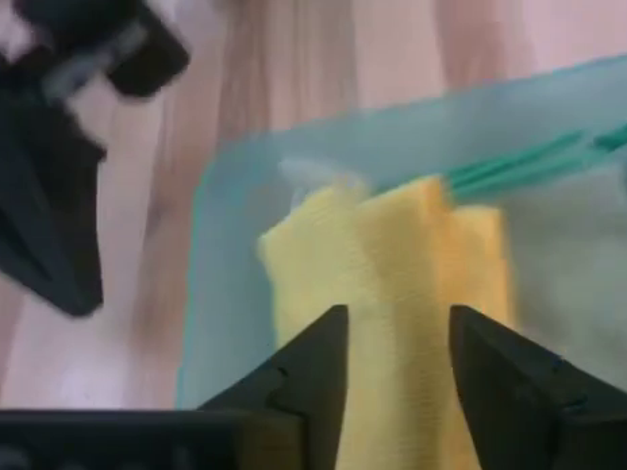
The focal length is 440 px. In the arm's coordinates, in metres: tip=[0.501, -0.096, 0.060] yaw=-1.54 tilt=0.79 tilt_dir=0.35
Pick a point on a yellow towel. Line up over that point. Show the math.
Yellow towel: at (389, 272)
Spot straight below the gripper: (418, 339)
Gap right in the picture ≈ -0.007 m
Gap up in the picture ≈ 0.021 m
Picture right, in the arm's axes = (cos(yaw), sin(yaw)) = (cos(-1.54), sin(-1.54)) = (0.031, -1.000)
Picture up, in the arm's axes = (-sin(yaw), cos(yaw)) = (1.000, 0.031)
Move = gap right * picture right + gap up * picture up = -0.007 * (0.031, -1.000) + 0.021 * (1.000, 0.031) = (0.021, 0.008) m
Goal = tip + move = (0.501, -0.096) + (0.021, 0.008) = (0.522, -0.088) m
Length of the move = sqrt(0.021^2 + 0.008^2) = 0.022 m
Already lined up (within 0.02 m)? 0.022 >= 0.02, so no
